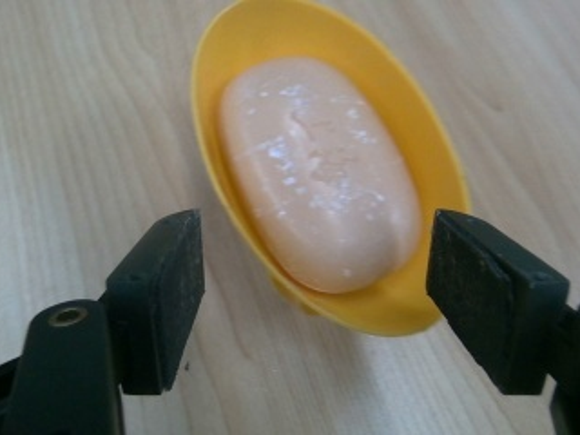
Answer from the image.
Would you say the pale pink oval soap bar is wider than 0.091 m?
[A] No [B] Yes
Answer: [A]
Vertically in the frame, which direction is the shallow yellow plastic dish located at (263,31) from the pale pink oval soap bar: down or up?
[A] up [B] down
Answer: [A]
